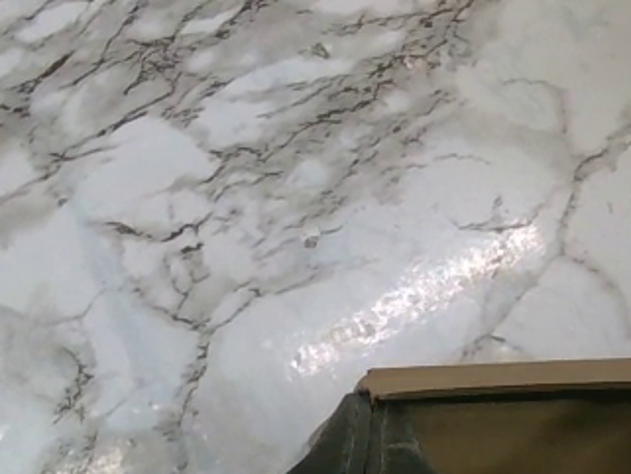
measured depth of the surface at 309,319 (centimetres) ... 24.3
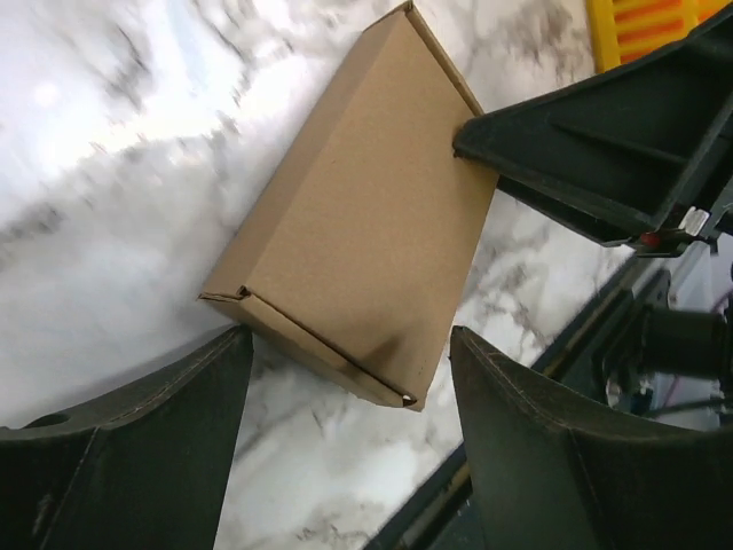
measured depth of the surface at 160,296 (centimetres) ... 13.7
